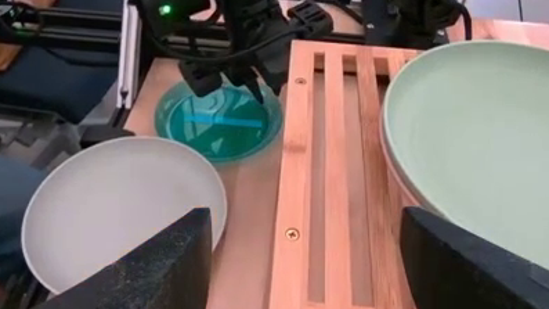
Operator: Which one is more in the foreground, the surface at (361, 172) or the surface at (57, 83)?
Robot: surface at (361, 172)
Operator: Pick the nearer of the surface at (299, 234) and the surface at (219, 252).
Robot: surface at (299, 234)
Operator: Using depth, how far is the surface at (299, 234) from the surface at (361, 172) (millimetres)? Digits only.
Robot: 72
Operator: What's the range from the camera to the surface at (472, 241) (millimetres)? Digits only.
Robot: 86
Operator: From the camera's point of view, is the surface at (360, 261) or the surface at (433, 106) farther away?
Robot: surface at (433, 106)
